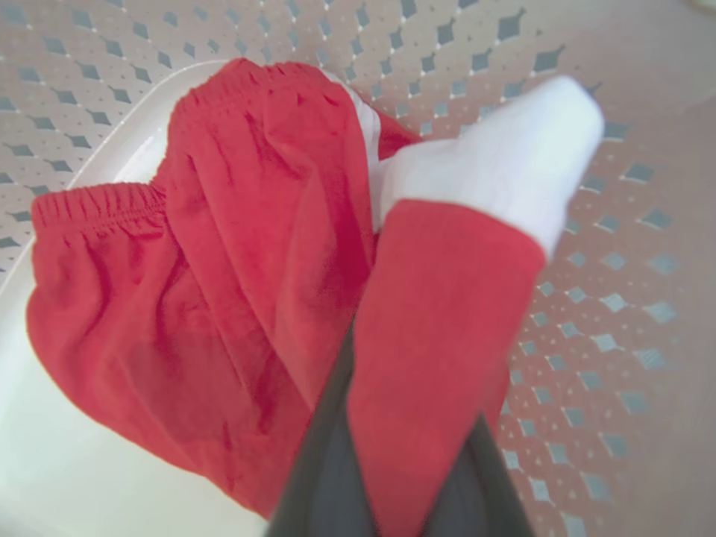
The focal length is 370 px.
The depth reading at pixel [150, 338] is 16 centimeters.
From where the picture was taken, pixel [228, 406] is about 16 centimeters away.
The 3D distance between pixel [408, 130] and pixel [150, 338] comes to 13 centimeters.
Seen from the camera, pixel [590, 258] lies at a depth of 10 centimeters.
